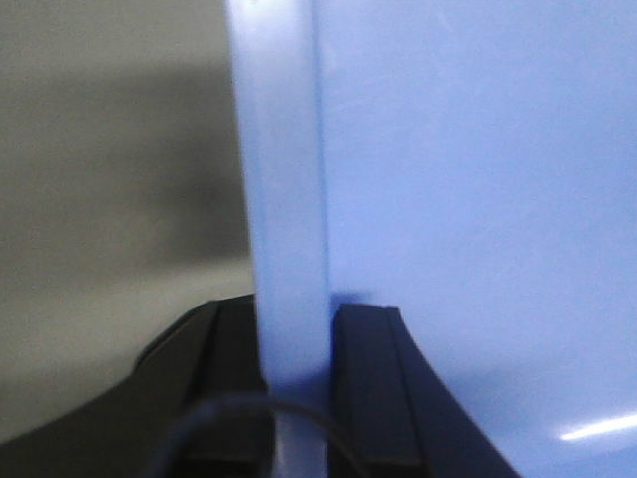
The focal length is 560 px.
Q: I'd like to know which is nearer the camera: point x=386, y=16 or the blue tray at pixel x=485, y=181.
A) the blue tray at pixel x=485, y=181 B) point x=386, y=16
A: B
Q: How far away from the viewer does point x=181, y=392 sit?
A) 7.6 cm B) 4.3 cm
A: A
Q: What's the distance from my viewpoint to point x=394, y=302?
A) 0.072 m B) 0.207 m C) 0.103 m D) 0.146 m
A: D
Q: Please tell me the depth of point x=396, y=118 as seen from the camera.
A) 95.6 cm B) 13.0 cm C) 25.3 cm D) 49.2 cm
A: B
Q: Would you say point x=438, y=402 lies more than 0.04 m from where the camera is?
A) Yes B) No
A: A
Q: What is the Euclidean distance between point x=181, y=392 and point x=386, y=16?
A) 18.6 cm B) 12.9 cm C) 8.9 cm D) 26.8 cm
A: C
